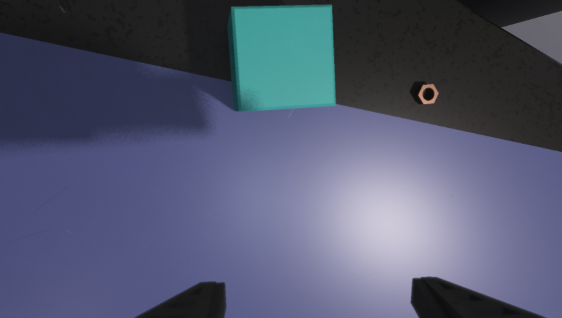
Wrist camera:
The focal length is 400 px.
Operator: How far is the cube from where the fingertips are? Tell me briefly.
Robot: About 9.1 centimetres straight-line.
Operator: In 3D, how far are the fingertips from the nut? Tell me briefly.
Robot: I'd put it at 14.3 centimetres.
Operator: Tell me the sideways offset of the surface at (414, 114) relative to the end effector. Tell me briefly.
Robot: 6.2 centimetres right to line up with the surface at (414, 114).
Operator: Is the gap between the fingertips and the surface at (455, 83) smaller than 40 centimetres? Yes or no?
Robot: Yes
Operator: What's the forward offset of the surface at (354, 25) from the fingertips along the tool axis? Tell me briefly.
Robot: Around 11.8 centimetres forward.
